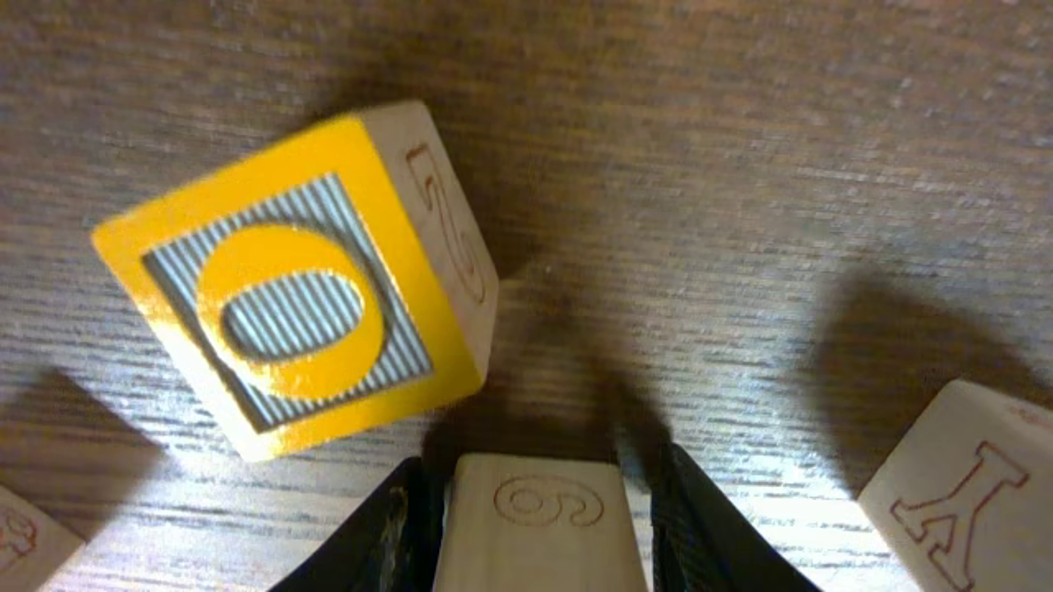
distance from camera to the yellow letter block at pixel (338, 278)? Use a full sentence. The z-distance from the camera to the yellow letter block at pixel (338, 278) is 53 millimetres.
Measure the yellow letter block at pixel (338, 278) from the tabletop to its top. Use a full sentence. The yellow letter block at pixel (338, 278) rises 31 millimetres from the tabletop.
